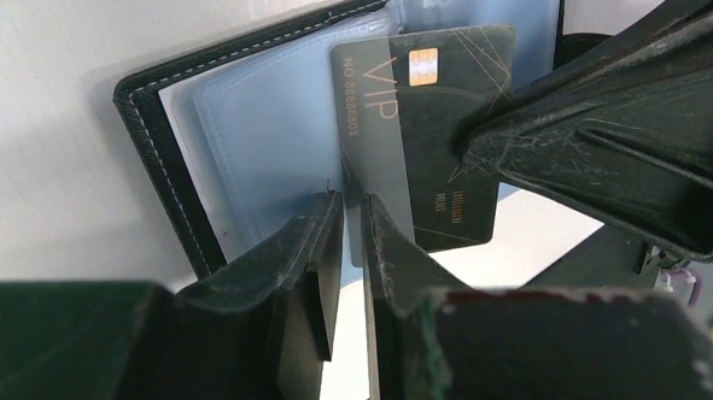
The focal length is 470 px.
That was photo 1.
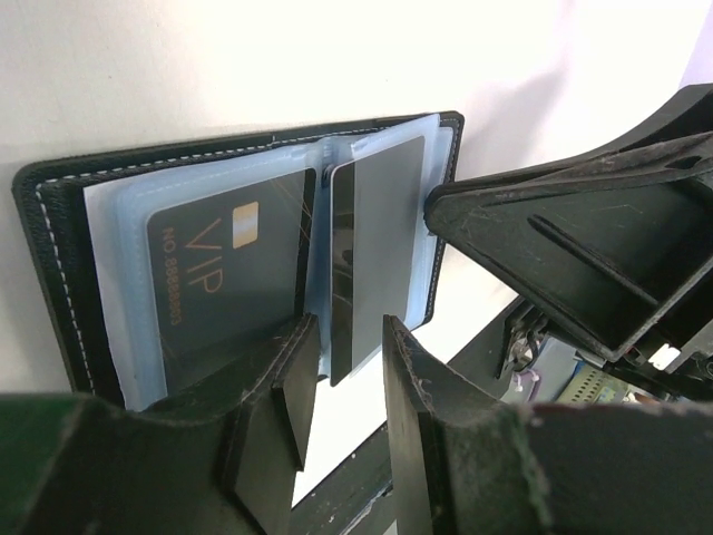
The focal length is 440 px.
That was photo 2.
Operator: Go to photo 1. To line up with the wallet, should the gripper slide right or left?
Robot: left
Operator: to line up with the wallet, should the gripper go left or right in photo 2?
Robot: left
